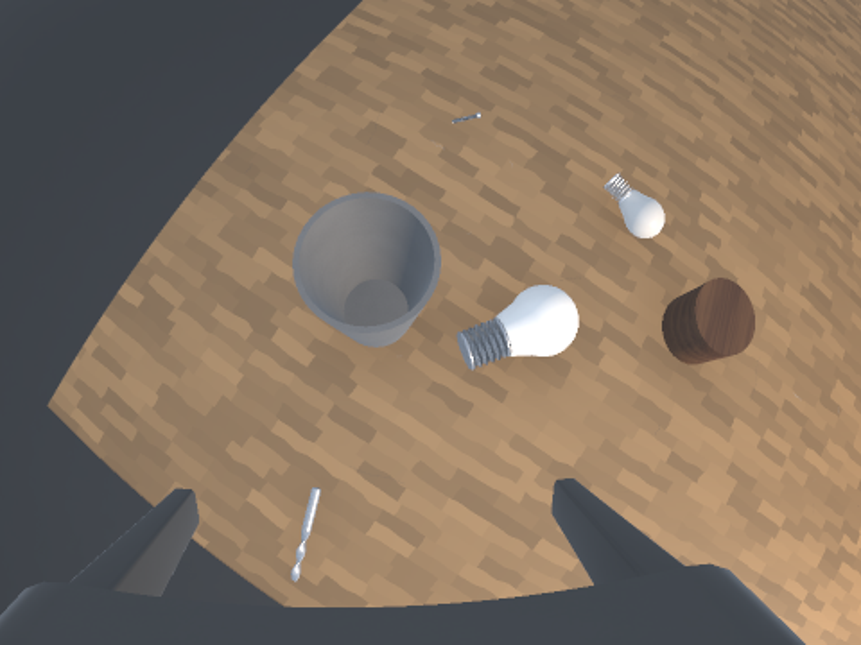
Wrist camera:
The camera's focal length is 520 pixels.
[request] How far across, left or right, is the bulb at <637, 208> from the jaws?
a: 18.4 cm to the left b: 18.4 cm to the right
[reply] b
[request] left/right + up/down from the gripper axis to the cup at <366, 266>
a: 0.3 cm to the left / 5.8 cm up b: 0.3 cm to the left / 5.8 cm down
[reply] a
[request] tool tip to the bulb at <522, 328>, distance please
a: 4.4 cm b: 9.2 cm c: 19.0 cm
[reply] c
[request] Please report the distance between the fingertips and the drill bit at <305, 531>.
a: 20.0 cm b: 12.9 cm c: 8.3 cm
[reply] a
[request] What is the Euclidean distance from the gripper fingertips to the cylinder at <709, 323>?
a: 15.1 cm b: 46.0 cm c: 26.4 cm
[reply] c
